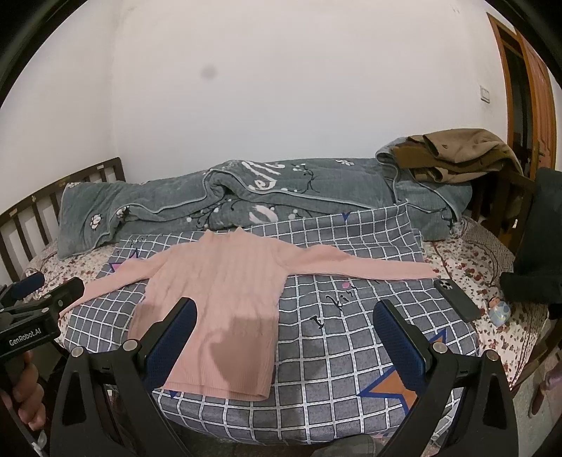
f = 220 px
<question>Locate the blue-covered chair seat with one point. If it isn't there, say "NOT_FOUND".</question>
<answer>NOT_FOUND</answer>
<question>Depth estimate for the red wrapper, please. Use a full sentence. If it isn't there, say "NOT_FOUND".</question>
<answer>NOT_FOUND</answer>
